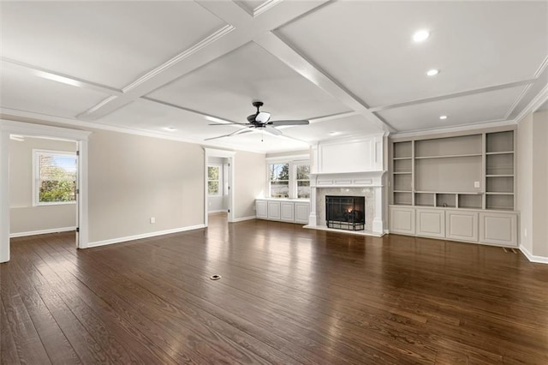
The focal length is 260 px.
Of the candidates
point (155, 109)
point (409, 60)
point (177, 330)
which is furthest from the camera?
point (155, 109)

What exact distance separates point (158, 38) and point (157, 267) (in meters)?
3.12

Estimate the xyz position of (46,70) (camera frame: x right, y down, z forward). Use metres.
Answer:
(-2.50, -1.23, 2.85)

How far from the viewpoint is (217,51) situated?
2395 millimetres

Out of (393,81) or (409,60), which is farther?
(393,81)

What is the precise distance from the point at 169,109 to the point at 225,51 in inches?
89.0

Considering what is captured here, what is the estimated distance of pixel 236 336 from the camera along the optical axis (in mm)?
2148

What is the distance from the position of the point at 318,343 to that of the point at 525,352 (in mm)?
1535

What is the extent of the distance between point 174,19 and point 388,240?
5.54 metres

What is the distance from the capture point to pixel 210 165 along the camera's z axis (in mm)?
10734

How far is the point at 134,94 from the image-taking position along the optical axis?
3.55 metres

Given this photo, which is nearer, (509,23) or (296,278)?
(509,23)

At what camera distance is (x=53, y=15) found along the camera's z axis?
6.40 ft

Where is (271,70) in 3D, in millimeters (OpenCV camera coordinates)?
(-33, -1229, 2842)

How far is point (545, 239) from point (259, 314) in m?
4.71

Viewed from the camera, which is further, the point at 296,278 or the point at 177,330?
the point at 296,278

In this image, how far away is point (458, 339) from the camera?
2.10 metres

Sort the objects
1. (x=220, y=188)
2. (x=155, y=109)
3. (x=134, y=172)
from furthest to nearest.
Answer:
(x=220, y=188) > (x=134, y=172) > (x=155, y=109)

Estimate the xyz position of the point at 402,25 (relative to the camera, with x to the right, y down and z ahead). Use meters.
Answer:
(1.02, -1.26, 2.07)

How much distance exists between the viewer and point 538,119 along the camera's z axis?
13.4 ft

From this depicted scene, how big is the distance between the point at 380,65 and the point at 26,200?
8.26 m

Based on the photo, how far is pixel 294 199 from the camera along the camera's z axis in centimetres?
878

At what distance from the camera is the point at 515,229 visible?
499 cm
